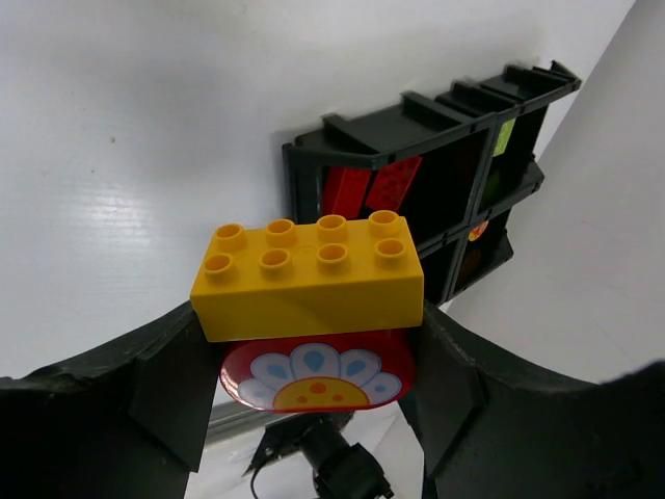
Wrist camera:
Q: Point (392,423) or the white table @ (125,135): which one is farther away from the camera? Format: JSON
A: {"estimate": "point (392,423)"}
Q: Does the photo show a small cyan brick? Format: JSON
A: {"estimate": false}
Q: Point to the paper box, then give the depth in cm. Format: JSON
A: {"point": null, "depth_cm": null}
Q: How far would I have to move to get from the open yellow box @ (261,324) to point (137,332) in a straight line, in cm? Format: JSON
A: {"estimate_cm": null}
Q: Estimate the real-world distance between point (466,83) and the yellow eight-stud brick @ (310,276). Use cm. Format: JSON
A: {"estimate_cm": 36.1}
Q: How far is point (654,341) from where the picture was taken, in cm? Format: JSON
A: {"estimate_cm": 57.1}
